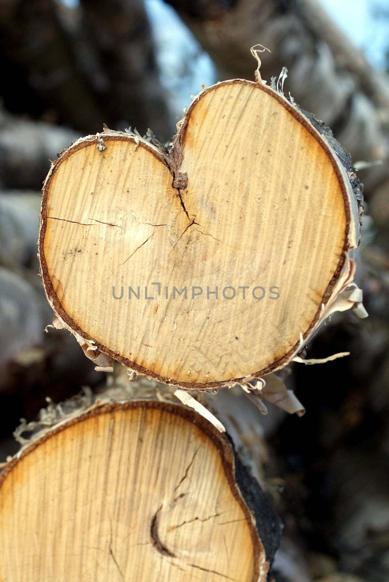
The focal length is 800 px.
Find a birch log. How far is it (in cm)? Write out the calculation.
Position in the image: (204, 238)
Opposite edges: (48, 298), (357, 182)
Size in pixels = sqrt((357 - 48)^2 + (298 - 182)^2) = 330 px
Physical size: about 20.0 cm
Distance = focal length * physical size / size in pixels = 800 * 20.0 / 330 = 48.5 cm
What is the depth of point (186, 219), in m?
0.486
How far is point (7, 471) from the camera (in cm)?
56.2
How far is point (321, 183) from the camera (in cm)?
46.3
